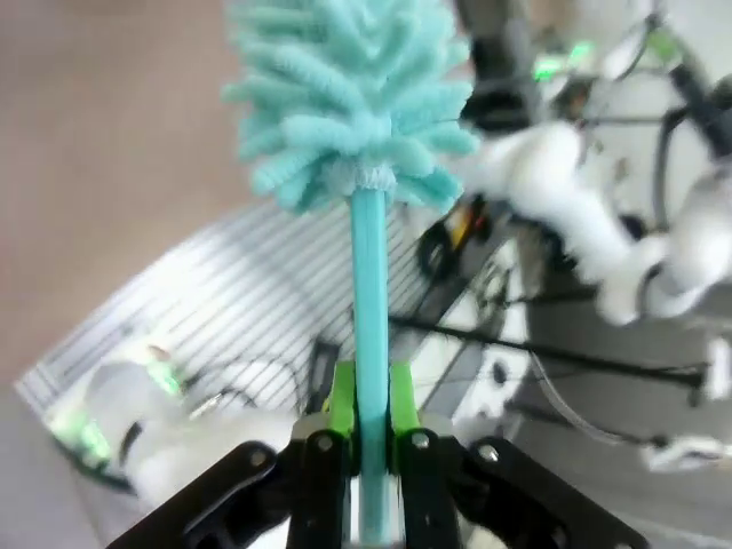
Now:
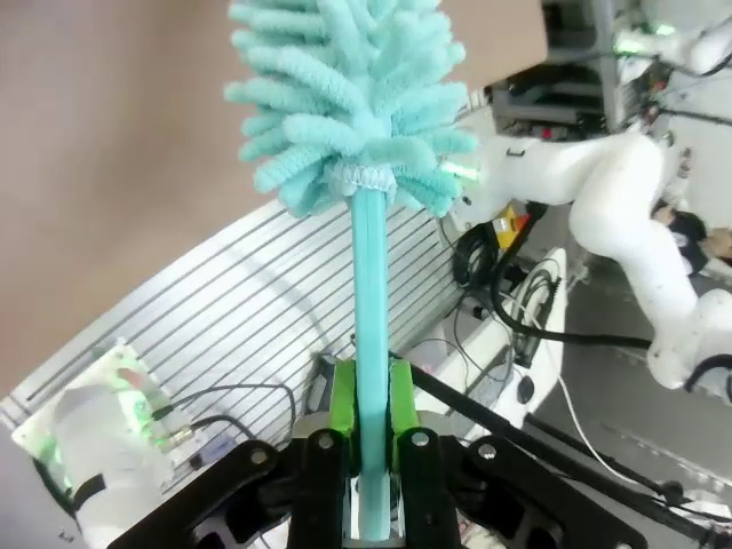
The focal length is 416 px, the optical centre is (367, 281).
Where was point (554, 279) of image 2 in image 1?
[503, 271]
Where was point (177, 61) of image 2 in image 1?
[221, 72]
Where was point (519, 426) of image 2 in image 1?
[499, 413]
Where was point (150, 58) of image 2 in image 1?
[203, 68]
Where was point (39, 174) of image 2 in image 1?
[120, 142]
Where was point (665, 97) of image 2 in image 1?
[586, 111]
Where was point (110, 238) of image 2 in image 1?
[171, 199]
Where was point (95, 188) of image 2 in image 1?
[162, 158]
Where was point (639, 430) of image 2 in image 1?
[614, 422]
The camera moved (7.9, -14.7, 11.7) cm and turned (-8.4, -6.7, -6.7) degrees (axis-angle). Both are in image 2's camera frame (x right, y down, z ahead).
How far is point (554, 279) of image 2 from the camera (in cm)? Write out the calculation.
In image 1: (503, 271)
Lens distortion: too large to triangulate
Depth ≈ 104.0 cm
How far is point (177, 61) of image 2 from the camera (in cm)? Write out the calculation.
In image 1: (221, 72)
Lens distortion: too large to triangulate
Depth ≈ 32.2 cm
